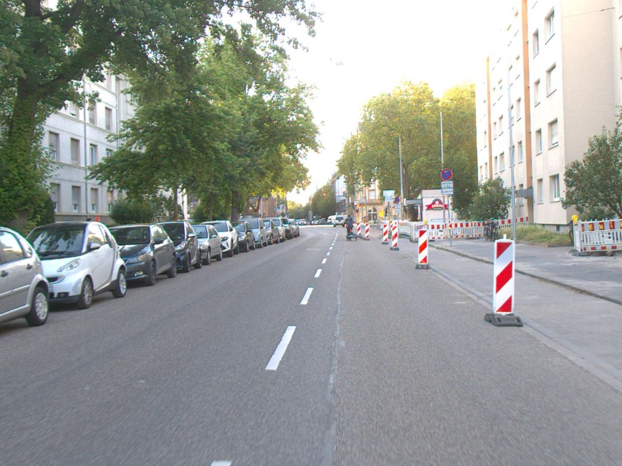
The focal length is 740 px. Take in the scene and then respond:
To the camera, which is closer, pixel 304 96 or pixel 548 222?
pixel 548 222

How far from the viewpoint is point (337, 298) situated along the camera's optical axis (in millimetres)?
14605

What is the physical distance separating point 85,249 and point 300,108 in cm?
5240

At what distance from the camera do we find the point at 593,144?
31.1 metres

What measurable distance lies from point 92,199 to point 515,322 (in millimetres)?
46616

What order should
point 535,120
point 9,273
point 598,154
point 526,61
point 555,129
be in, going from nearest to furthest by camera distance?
point 9,273
point 598,154
point 555,129
point 535,120
point 526,61

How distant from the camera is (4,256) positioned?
10571mm

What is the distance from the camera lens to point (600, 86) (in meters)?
35.6

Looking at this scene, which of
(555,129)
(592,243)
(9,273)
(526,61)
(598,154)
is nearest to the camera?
(9,273)

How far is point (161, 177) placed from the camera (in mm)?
38689

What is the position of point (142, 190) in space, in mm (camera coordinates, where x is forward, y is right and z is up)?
(42718, -9588, 2344)

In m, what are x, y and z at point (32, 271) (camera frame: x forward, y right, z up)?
(11.43, -4.18, -0.54)

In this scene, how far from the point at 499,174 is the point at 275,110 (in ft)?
62.4

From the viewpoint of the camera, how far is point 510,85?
53.3 meters

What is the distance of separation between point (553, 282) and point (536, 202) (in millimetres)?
28790

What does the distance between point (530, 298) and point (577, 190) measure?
20485 mm

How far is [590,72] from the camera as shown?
35654mm

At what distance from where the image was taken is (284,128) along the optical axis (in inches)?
2584

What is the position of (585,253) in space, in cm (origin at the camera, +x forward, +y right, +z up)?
(2345, 895, -63)

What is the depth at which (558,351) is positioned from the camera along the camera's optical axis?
27.8 ft

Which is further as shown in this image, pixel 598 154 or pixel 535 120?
pixel 535 120

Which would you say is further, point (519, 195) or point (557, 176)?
point (519, 195)

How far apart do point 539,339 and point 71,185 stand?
4403 centimetres
